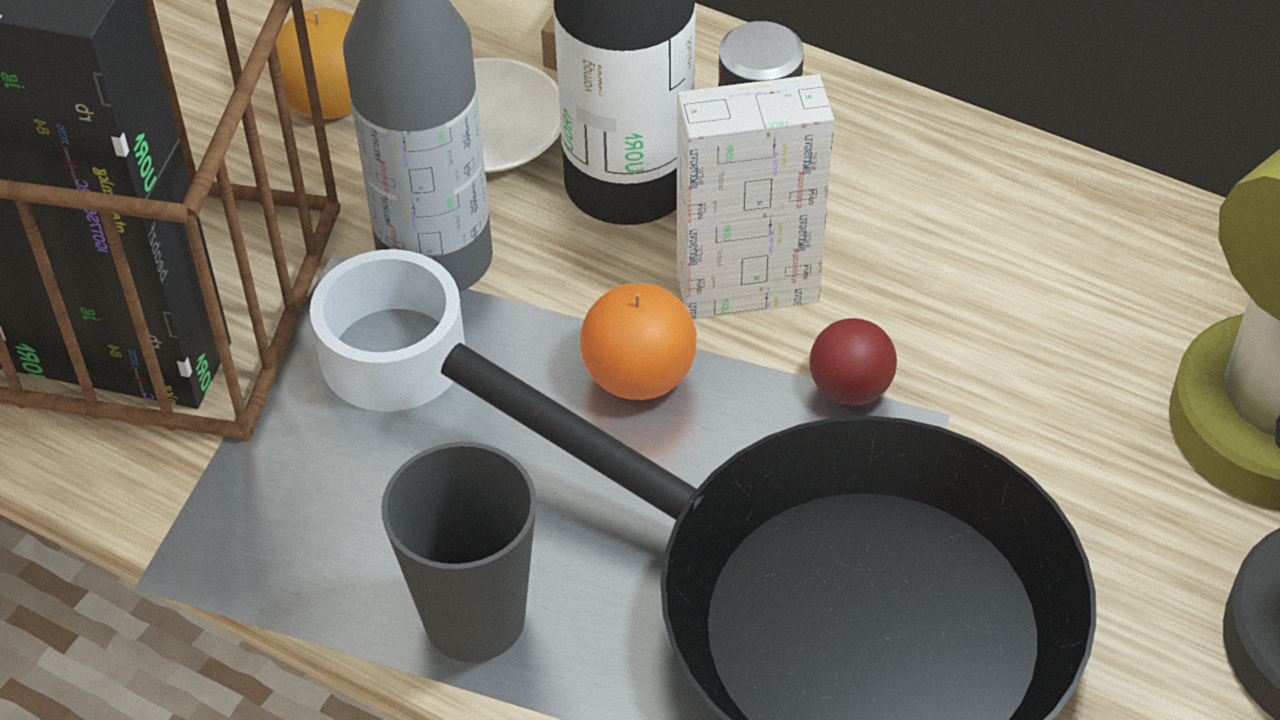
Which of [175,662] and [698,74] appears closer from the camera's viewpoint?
[698,74]

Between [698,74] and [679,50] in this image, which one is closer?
[679,50]

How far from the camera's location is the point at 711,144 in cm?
122.1

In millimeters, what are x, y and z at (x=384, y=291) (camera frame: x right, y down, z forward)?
(-163, -44, 1336)

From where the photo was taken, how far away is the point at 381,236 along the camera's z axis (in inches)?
52.31

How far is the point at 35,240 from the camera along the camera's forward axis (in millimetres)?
1170

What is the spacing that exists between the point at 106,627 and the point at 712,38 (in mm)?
1134

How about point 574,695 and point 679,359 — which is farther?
point 679,359

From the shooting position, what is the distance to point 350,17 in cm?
143.1

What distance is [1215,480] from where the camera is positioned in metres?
1.248

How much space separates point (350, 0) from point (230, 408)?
38.1 cm

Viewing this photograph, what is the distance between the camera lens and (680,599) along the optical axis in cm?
117.1

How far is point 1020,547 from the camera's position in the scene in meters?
1.209

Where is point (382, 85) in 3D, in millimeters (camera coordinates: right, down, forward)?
(-149, -159, 1213)

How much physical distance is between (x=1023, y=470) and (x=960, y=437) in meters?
0.042

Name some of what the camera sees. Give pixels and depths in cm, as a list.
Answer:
- ball [853, 361]: 125.6 cm
- pan [850, 567]: 121.5 cm

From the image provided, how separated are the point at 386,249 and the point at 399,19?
0.190 metres

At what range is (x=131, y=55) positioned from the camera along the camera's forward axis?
1.111m
